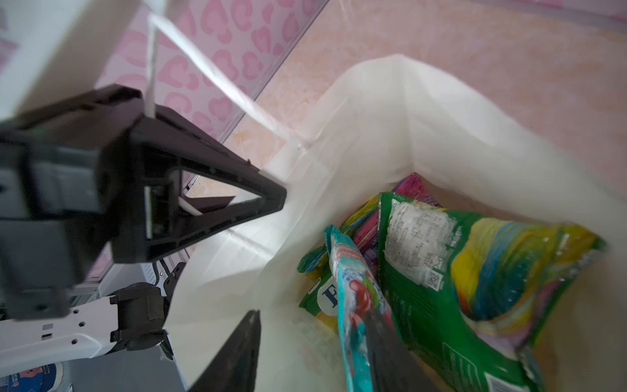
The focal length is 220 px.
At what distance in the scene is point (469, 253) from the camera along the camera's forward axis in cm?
13.0

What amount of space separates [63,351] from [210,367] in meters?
0.38

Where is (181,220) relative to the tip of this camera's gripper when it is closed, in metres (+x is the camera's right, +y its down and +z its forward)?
(-0.074, -0.038, 0.031)

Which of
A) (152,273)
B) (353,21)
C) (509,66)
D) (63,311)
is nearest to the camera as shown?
(63,311)

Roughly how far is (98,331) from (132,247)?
0.32 meters

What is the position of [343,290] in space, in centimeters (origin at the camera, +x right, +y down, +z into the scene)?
(1.7, 4.6, 11.6)

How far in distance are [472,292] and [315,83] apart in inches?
18.25

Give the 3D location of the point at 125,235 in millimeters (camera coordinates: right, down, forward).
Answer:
(-88, 17, 104)

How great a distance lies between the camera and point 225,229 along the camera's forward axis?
13.5 cm

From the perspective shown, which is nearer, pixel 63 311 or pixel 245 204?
pixel 63 311

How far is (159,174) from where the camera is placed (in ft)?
0.33

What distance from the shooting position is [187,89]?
0.52 m

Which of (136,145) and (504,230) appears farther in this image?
(504,230)

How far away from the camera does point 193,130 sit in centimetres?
11.8

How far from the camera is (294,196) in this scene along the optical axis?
154mm

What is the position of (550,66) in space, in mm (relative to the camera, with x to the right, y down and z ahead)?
(340, -175, 311)

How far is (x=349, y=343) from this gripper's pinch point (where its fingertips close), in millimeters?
20

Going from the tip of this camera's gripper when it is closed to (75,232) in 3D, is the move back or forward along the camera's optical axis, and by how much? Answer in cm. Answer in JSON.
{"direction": "back", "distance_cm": 2.1}

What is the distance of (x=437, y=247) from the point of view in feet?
0.48

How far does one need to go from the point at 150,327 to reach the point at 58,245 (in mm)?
355

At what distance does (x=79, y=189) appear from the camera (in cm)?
6.8

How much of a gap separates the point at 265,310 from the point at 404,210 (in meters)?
0.15

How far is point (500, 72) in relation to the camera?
33.6cm

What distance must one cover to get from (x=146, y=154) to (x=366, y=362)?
12.0cm

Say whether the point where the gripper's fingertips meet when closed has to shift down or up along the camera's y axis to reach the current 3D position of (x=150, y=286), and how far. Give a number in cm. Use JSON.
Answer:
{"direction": "down", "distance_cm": 9.1}

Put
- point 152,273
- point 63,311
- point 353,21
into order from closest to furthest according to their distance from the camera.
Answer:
point 63,311 → point 353,21 → point 152,273

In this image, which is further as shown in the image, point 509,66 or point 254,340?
point 509,66
